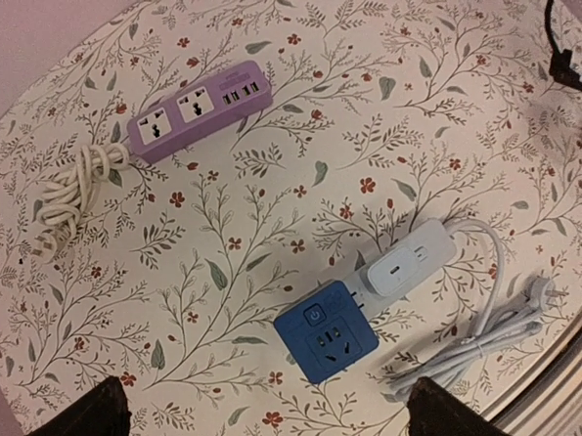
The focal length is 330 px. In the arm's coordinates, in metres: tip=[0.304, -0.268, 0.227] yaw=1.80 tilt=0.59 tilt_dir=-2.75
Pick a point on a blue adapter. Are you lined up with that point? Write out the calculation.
Blue adapter: at (326, 336)
Where the gripper would land: (288, 334)
Gap right in the image ≈ 0.027 m
Gap up in the image ≈ -0.002 m
Image right, in the arm's axes = (cos(yaw), sin(yaw)) = (cos(1.80), sin(1.80)) = (-0.227, 0.974)
Image up, in the arm's axes = (-sin(yaw), cos(yaw)) = (-0.974, -0.227)
Move = gap right · image right + gap up · image up = 0.027 · (-0.227, 0.974) + (-0.002) · (-0.974, -0.227) = (-0.004, 0.027) m
New position = tip + move = (0.304, -0.268) + (-0.004, 0.027) = (0.300, -0.241) m
Distance to move = √((-0.004)² + 0.027²) = 0.027 m
Lined up (within 0.02 m)? 0.027 ≥ 0.02, so no
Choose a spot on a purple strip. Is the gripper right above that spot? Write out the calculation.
Purple strip: at (198, 110)
Where the gripper would land: (288, 334)
Gap right in the image ≈ -0.094 m
Gap up in the image ≈ 0.209 m
Image right, in the arm's axes = (cos(yaw), sin(yaw)) = (cos(1.80), sin(1.80)) = (-0.227, 0.974)
Image up, in the arm's axes = (-sin(yaw), cos(yaw)) = (-0.974, -0.227)
Move = gap right · image right + gap up · image up = -0.094 · (-0.227, 0.974) + 0.209 · (-0.974, -0.227) = (-0.182, -0.139) m
New position = tip + move = (0.304, -0.268) + (-0.182, -0.139) = (0.122, -0.407) m
Distance to move = √((-0.182)² + (-0.139)²) = 0.229 m
Lined up (within 0.02 m)? 0.229 ≥ 0.02, so no
